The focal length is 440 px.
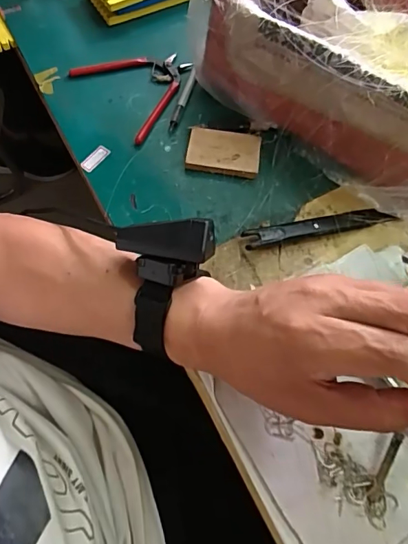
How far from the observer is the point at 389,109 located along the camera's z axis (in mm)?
365

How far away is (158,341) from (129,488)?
0.18 metres

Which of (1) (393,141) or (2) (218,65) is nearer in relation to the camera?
(1) (393,141)

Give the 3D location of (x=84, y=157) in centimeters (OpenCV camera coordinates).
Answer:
(-12.8, -12.3, 44.1)

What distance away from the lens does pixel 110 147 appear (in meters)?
0.45

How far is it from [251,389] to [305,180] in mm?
223

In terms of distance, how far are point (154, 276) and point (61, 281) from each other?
0.273 ft

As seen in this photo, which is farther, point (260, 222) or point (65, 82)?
point (65, 82)

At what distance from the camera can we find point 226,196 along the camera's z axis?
1.436 feet

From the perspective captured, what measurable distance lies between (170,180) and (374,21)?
255 millimetres

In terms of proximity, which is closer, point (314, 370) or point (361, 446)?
point (314, 370)

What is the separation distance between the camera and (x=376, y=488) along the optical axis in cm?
35.9

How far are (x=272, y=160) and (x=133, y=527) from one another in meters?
0.35

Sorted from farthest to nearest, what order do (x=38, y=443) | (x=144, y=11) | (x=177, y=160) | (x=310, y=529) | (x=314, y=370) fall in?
(x=144, y=11) > (x=177, y=160) > (x=38, y=443) > (x=310, y=529) > (x=314, y=370)

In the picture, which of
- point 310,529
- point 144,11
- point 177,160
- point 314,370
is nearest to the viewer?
point 314,370

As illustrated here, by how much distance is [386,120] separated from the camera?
37.3 cm

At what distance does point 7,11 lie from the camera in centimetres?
49.5

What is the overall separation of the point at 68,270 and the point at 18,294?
47mm

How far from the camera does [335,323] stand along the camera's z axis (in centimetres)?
26.1

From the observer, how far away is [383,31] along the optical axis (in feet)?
1.37

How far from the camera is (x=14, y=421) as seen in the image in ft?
1.26

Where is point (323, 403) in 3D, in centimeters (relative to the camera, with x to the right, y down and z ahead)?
(6.2, 6.6, 28.9)

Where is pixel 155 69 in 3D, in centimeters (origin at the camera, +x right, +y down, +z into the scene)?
(-5.8, -24.5, 49.1)
